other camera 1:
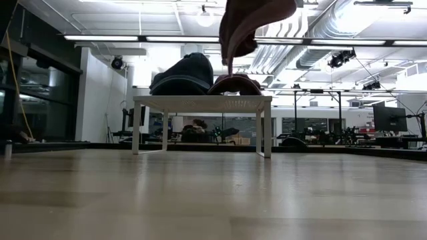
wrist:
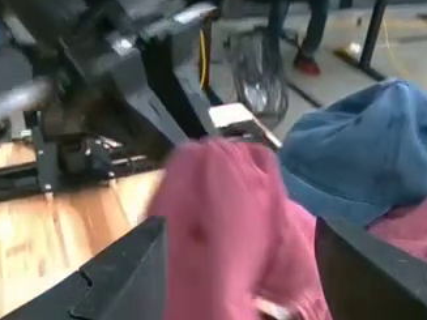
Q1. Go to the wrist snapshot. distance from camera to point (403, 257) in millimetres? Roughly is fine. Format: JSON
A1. {"result_mm": 80}

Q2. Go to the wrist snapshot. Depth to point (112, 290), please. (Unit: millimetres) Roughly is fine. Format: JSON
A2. {"result_mm": 66}

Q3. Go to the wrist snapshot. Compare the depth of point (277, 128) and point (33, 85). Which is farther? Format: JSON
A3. {"result": "point (277, 128)"}

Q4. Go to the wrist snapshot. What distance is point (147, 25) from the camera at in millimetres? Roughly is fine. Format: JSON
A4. {"result_mm": 211}

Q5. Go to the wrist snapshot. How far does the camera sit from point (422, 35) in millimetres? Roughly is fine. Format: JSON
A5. {"result_mm": 4154}

